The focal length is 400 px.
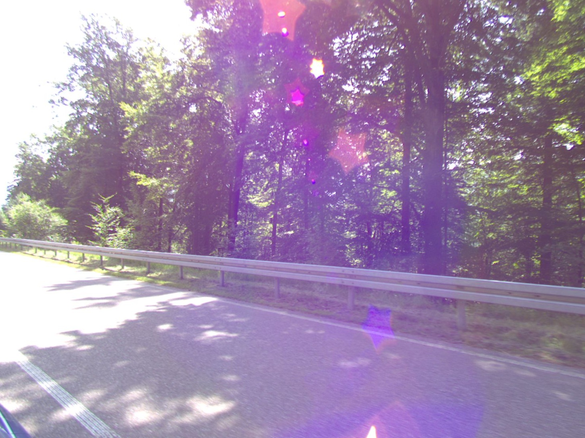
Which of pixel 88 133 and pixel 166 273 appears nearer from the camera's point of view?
pixel 166 273

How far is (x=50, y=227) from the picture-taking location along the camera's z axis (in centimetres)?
5658

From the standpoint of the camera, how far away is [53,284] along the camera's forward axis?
10981mm

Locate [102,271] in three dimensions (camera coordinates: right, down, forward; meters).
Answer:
(-6.48, 1.73, 14.06)

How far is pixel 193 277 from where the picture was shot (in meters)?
11.8

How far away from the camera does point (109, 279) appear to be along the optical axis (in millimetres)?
11887

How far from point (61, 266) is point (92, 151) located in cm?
4152

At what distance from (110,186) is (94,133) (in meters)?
6.59

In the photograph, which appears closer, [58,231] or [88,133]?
[58,231]

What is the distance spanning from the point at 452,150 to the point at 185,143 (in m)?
22.3

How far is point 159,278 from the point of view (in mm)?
11642

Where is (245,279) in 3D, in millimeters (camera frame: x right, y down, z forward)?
(-1353, 1675, 11571)

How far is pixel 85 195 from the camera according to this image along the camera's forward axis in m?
50.1

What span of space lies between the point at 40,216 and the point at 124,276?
5495cm

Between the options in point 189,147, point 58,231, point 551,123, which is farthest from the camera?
point 58,231

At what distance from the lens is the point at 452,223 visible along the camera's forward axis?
905 inches

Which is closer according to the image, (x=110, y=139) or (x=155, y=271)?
(x=155, y=271)

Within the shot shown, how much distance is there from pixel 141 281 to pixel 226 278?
7.62 feet

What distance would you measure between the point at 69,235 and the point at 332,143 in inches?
1597

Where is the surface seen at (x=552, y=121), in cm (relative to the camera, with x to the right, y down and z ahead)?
(1028, -378, 1518)

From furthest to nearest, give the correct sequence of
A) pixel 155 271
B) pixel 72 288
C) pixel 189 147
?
pixel 189 147, pixel 155 271, pixel 72 288

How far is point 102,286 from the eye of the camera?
10454 mm

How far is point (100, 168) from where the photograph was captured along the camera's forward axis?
4796 cm
